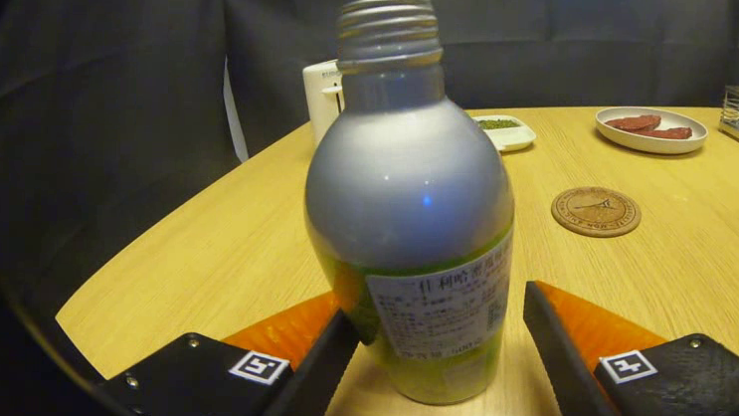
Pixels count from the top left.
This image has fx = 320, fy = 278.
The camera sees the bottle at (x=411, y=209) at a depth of 7.5 cm.
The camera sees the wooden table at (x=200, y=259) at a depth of 28.3 cm.
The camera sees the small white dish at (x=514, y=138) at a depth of 41.9 cm.
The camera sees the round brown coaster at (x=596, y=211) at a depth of 24.3 cm.
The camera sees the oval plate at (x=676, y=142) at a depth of 27.2 cm.
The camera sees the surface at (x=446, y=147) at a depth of 7.8 cm.
